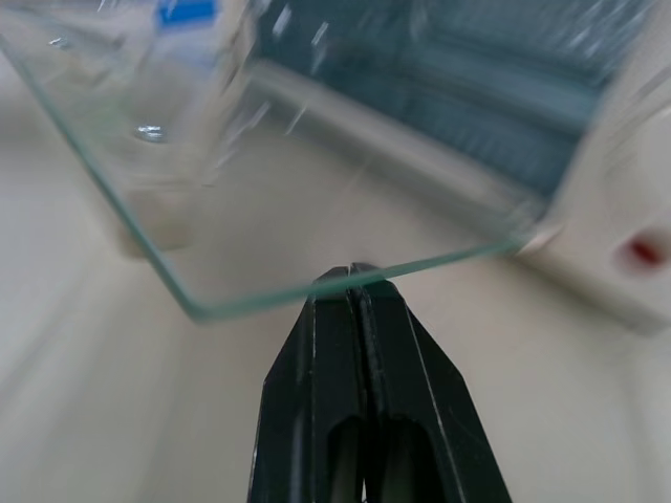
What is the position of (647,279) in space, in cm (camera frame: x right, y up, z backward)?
(12.2, -1.1, -15.7)

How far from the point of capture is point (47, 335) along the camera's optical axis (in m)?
0.19

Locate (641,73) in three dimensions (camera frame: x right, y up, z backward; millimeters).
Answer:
(104, 59, -136)

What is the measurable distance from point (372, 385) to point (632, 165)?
0.457ft

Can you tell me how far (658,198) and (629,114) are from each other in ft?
0.10

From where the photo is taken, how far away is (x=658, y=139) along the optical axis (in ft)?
0.45

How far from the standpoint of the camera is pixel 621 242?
158 millimetres

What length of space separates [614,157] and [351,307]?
132 millimetres

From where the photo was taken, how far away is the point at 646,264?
155mm

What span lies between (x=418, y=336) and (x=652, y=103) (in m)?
0.13

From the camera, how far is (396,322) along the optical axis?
0.233 ft

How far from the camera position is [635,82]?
13.8 cm

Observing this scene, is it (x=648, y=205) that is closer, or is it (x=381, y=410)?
(x=381, y=410)

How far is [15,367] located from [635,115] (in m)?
0.26

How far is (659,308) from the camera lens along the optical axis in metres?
0.16

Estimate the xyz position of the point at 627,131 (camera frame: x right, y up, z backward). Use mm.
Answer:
(105, 42, -143)

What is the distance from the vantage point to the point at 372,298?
0.248 feet

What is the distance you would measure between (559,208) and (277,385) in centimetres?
15.6

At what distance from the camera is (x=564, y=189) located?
16.8 cm
